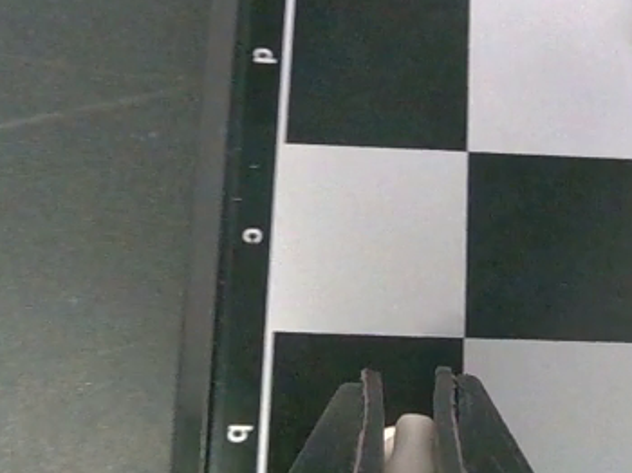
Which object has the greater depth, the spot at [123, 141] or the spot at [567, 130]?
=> spot at [123, 141]
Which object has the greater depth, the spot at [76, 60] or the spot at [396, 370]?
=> spot at [76, 60]
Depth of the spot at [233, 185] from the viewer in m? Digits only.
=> 0.12
